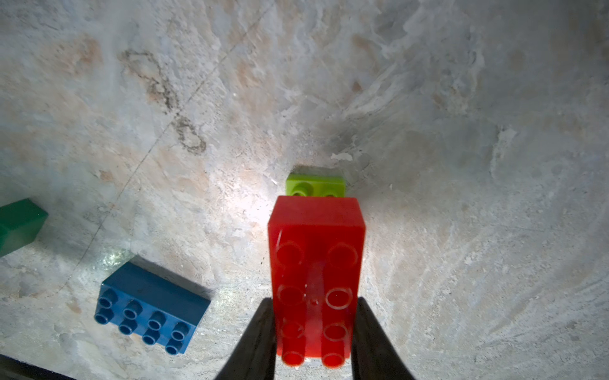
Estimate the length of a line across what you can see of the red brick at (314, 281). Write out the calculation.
Actual size ≈ 3.1 cm
Opposite edges: (270, 280), (359, 283)
Apparent size = √((359 − 270)² + (283 − 280)²) = 89 px
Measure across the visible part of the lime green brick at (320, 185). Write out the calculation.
Actual size ≈ 3.2 cm
Opposite edges: (285, 184), (345, 186)
Apparent size = √((345 − 285)² + (186 − 184)²) = 60 px
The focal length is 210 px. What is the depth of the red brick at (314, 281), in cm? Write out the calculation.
Distance = focal length × actual size / apparent size = 210 × 3.1 / 89 = 7.3 cm
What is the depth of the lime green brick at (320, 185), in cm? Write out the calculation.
Distance = focal length × actual size / apparent size = 210 × 3.2 / 60 = 11.2 cm
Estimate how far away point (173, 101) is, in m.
0.109
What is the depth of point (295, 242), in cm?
7.0
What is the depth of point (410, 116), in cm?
10.6
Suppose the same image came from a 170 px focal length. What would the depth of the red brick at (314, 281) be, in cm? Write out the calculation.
Distance = focal length × actual size / apparent size = 170 × 3.1 / 89 = 5.9 cm
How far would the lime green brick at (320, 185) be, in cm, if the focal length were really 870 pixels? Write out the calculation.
Distance = focal length × actual size / apparent size = 870 × 3.2 / 60 = 46.4 cm
